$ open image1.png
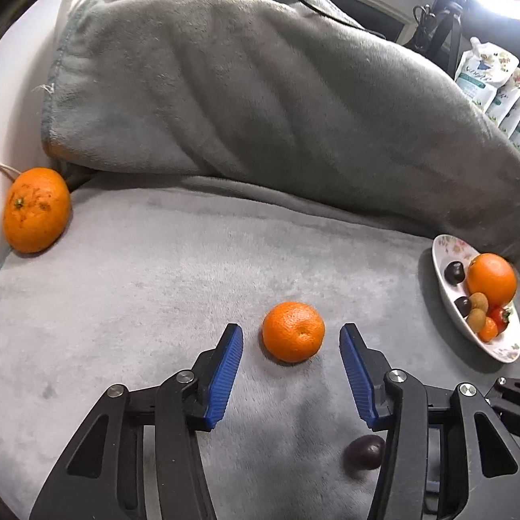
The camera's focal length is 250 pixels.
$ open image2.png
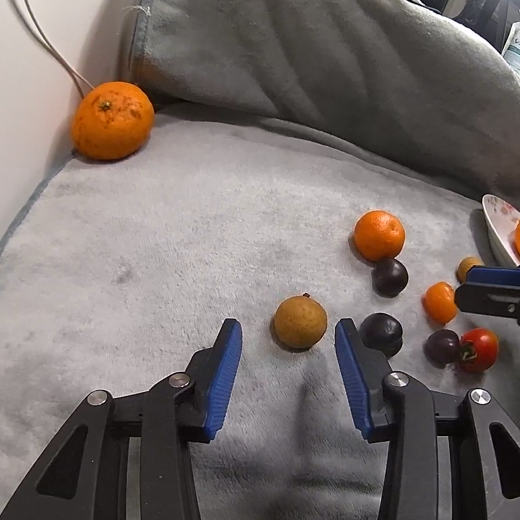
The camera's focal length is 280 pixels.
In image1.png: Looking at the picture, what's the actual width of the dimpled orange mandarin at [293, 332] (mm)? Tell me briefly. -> About 37 mm across.
